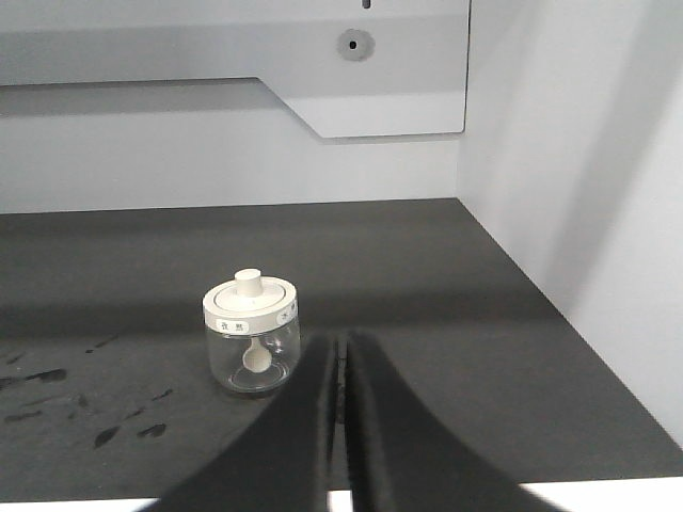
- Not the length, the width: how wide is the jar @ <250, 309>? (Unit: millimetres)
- around 77 millimetres
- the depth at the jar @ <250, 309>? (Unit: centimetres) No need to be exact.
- around 43 centimetres
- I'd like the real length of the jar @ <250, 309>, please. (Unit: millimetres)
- around 112 millimetres
